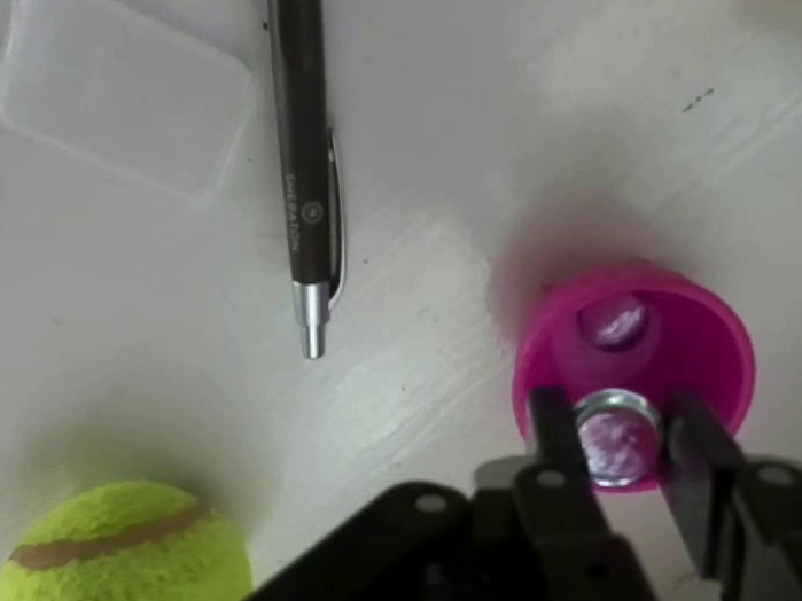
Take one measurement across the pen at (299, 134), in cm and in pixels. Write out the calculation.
Actual size ≈ 1.3 cm
Edges: (276, 137), (332, 132)
Size in pixels = √((332 − 276)² + (137 − 132)²) = 56 px
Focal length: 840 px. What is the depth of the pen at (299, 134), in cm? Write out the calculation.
Depth = focal length × actual size ÷ size in pixels = 840 × 1.3 ÷ 56 = 19.5 cm
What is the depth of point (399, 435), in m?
0.242
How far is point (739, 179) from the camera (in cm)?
21.6
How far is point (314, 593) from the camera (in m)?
0.101
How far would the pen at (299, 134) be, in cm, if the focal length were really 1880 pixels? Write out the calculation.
Depth = focal length × actual size ÷ size in pixels = 1880 × 1.3 ÷ 56 = 43.6 cm
